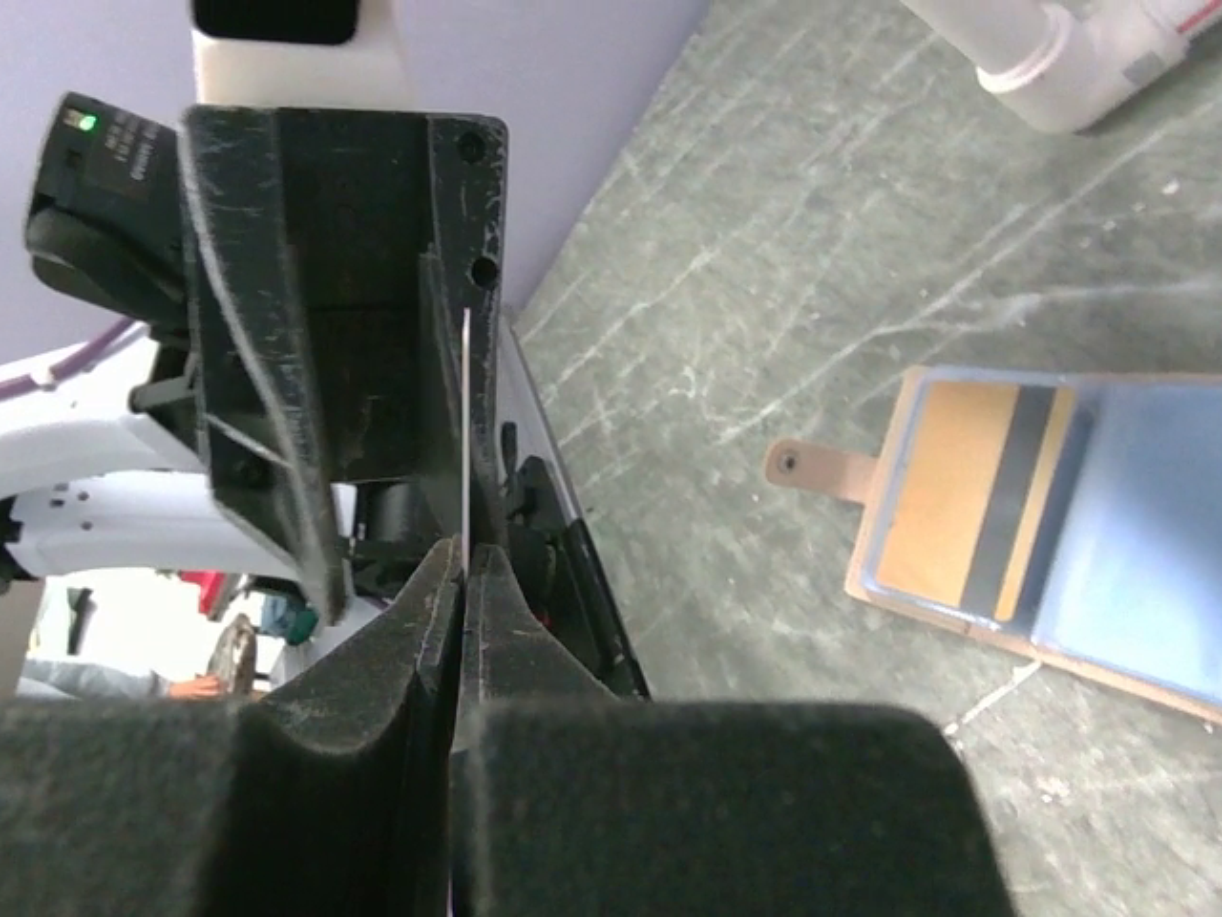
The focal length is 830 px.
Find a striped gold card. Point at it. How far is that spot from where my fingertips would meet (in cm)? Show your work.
Where the fingertips would meet: at (469, 559), depth ≈ 14.9 cm
Striped gold card: at (978, 463), depth ≈ 30.9 cm
Forward = object depth − fingertip depth = 30.9 − 14.9 = 16.0 cm
Right of the fingertips ≈ 18.4 cm
Down from the fingertips ≈ -1.5 cm
Total distance = √(forward² + right² + down²) = √(16.0² + 18.4² + (-1.5)²) = 24.4 cm
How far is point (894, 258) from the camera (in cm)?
39.3
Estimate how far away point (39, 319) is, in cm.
67.9
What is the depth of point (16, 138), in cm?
59.3
